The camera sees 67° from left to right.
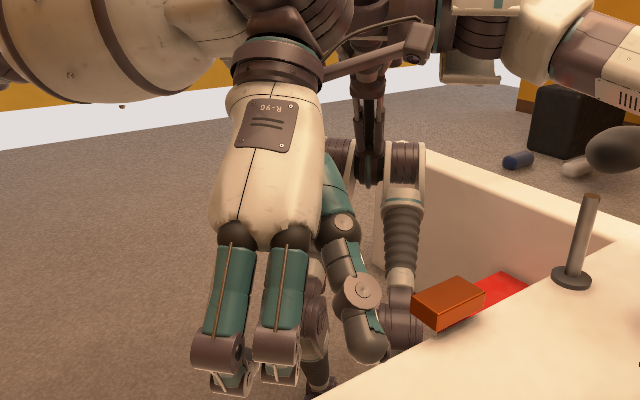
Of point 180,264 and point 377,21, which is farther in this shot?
point 180,264

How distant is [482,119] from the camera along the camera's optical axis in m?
4.438

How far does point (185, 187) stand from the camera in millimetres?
2920

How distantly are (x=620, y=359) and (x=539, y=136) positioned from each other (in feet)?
10.570

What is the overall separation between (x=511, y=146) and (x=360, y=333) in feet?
12.363

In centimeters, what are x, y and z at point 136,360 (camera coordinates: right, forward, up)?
(-60.2, 157.8, -52.6)

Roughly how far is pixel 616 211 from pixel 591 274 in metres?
2.246

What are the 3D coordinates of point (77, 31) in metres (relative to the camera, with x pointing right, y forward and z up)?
(-0.176, 0.349, 0.122)

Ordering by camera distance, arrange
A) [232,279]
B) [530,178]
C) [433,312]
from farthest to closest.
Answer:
[530,178] → [433,312] → [232,279]

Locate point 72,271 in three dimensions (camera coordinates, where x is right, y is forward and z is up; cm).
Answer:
(-106.1, 206.3, -30.6)

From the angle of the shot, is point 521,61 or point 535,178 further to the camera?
point 535,178

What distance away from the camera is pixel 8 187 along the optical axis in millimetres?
2906

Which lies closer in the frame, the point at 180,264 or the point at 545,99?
the point at 180,264

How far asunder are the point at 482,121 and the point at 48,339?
12.531 feet

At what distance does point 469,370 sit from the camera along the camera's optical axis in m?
0.559

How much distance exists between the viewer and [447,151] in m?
3.578

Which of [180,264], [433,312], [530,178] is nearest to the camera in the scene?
[433,312]

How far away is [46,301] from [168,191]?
3.613 ft

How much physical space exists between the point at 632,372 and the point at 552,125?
3181 mm

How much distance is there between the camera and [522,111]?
4.693 meters

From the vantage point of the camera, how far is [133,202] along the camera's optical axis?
2716mm

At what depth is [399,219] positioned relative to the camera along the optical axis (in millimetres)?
1106

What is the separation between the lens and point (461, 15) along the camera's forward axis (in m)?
0.774
